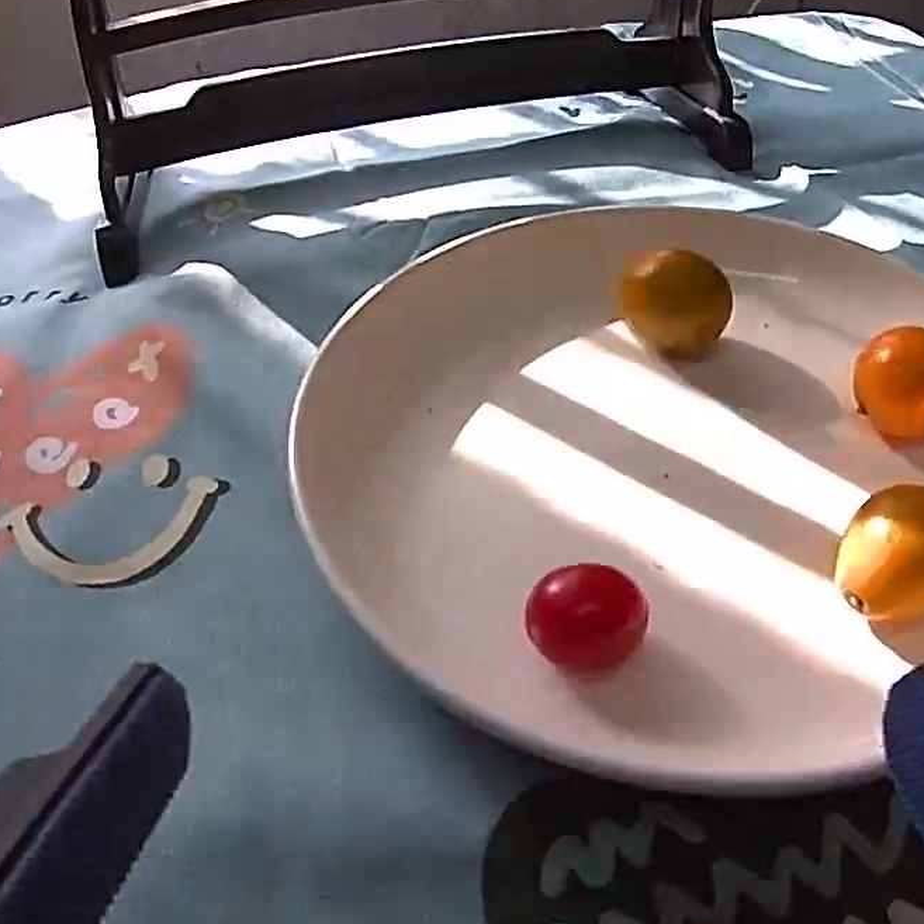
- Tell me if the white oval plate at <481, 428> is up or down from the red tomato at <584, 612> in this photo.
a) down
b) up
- b) up
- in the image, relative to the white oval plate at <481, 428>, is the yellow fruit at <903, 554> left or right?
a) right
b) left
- a) right
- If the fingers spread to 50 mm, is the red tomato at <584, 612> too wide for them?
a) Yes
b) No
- b) No
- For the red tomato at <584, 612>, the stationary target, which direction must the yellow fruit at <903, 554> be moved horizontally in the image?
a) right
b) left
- b) left
